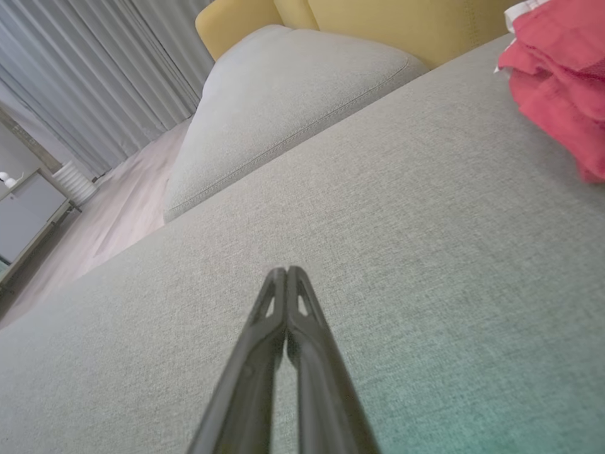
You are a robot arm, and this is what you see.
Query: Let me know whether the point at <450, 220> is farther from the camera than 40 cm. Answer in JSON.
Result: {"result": false}
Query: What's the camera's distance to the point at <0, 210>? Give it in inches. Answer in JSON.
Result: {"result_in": 79.2}
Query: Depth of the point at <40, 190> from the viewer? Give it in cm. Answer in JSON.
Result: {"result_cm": 242.2}
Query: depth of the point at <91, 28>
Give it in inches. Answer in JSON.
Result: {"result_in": 114.8}
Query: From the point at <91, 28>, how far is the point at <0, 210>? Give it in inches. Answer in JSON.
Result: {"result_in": 78.7}
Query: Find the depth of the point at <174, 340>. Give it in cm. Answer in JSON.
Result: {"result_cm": 20.5}
